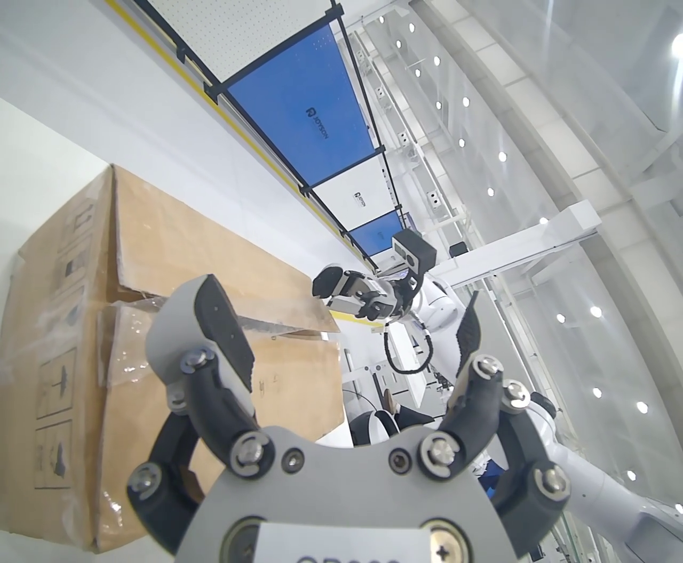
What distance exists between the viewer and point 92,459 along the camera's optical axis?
11.3 centimetres

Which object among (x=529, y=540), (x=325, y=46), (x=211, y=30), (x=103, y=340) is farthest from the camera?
(x=325, y=46)

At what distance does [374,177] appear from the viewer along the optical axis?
3.45 m

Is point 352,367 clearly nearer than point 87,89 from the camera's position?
No

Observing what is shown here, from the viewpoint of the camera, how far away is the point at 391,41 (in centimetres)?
750.5

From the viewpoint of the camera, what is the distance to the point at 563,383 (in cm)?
645.6

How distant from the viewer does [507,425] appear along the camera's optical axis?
0.07 metres

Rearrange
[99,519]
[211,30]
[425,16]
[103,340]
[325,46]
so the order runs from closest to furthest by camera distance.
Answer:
[99,519]
[103,340]
[211,30]
[325,46]
[425,16]

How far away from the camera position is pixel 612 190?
5.64 m

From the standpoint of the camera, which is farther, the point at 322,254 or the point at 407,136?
the point at 407,136

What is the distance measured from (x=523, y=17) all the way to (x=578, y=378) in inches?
366.41

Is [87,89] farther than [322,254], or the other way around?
[322,254]

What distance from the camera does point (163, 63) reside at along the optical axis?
59.73 inches

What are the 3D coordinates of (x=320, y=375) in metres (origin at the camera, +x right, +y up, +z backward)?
(-0.037, -0.129, -0.348)

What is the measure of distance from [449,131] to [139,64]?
28.374 feet

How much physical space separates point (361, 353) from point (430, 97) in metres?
8.55

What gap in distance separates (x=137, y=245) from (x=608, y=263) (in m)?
8.01

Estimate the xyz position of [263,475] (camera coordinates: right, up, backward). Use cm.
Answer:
(-1.9, -4.3, -5.4)

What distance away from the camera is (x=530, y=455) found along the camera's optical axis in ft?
0.22

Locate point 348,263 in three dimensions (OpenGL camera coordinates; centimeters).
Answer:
(2.6, 33.5, -450.0)

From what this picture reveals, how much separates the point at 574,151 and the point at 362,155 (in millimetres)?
6489

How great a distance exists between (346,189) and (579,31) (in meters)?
6.61

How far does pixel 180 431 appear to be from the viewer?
77 mm
